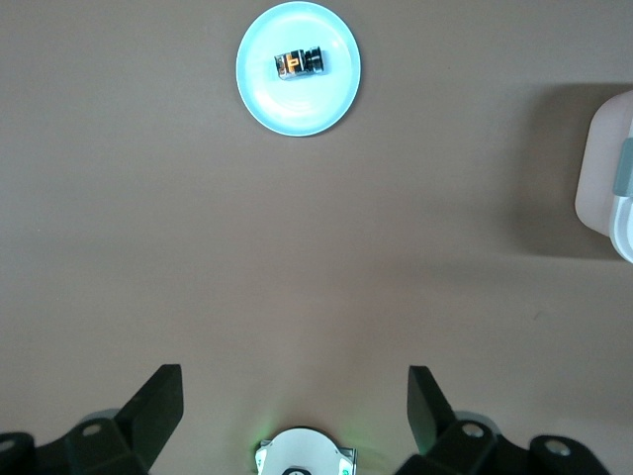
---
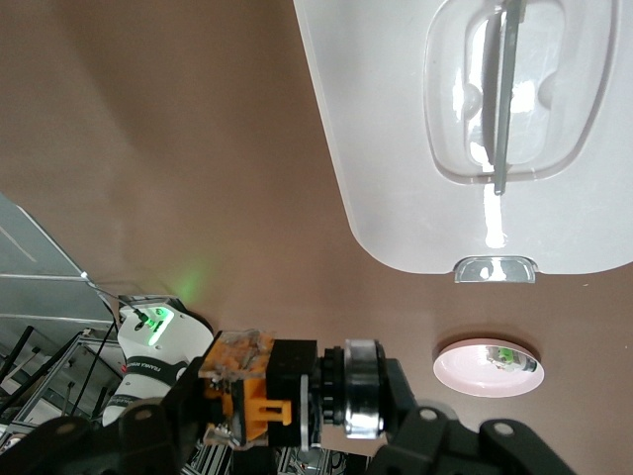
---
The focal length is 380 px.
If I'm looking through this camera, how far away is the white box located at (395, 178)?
28.4 cm.
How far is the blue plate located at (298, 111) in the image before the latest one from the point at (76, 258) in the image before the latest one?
48.1 cm.
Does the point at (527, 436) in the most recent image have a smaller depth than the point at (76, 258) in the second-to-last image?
Yes.
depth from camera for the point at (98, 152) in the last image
54.4 cm.
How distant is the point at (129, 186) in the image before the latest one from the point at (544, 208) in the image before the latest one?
67.9 cm.
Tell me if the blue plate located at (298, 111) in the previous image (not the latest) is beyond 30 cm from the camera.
Yes.
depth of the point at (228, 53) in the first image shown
58.2 cm.
